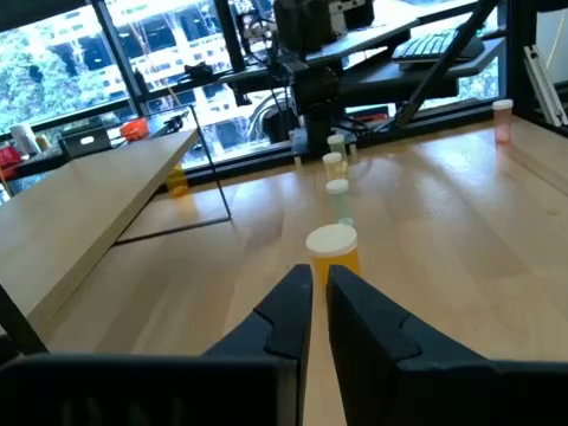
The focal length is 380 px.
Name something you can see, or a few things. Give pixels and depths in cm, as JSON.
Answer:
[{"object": "orange bottle", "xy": [331, 245], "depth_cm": 34.5}]

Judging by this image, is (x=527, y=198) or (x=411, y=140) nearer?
(x=527, y=198)

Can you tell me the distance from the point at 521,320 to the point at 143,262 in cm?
44.2

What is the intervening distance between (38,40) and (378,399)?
3092 millimetres

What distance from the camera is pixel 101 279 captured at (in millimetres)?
510

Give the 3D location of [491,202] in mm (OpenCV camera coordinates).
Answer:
(233, -11, 429)

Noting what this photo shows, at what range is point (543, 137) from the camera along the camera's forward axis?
0.555 meters

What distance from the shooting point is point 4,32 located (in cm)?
242.8

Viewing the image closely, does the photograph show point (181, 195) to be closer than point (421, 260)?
No

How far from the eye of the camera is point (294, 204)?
0.566 metres

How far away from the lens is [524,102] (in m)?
0.699

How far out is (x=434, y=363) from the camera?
2.15 inches

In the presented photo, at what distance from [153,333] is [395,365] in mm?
360

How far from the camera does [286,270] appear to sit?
16.18 inches

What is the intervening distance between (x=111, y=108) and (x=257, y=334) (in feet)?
9.635

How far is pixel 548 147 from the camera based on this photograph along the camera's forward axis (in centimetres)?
52.2

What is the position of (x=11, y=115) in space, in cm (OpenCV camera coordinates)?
(-188.6, -67.4, 262.5)

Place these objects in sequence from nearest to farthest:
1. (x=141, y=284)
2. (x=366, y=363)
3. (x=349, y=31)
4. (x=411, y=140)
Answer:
(x=366, y=363) → (x=141, y=284) → (x=349, y=31) → (x=411, y=140)
